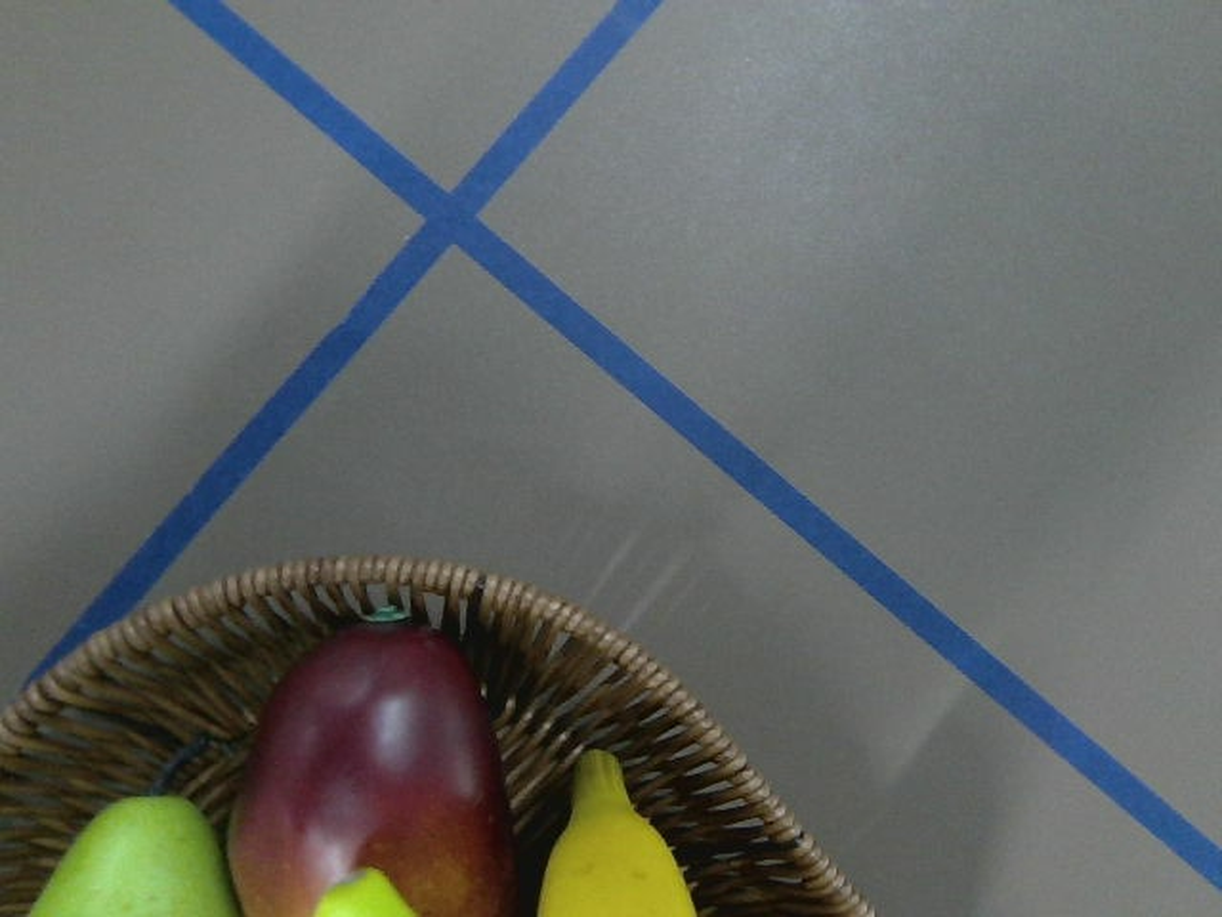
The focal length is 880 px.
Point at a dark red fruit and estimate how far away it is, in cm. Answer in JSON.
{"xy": [384, 755], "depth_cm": 20.0}
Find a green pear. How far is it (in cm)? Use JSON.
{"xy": [134, 862], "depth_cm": 20.3}
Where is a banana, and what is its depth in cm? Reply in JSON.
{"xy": [611, 862], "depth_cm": 18.9}
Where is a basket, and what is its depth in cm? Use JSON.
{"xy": [631, 698], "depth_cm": 22.9}
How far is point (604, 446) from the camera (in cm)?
26.3
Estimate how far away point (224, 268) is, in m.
0.257
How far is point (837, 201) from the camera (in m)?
0.267
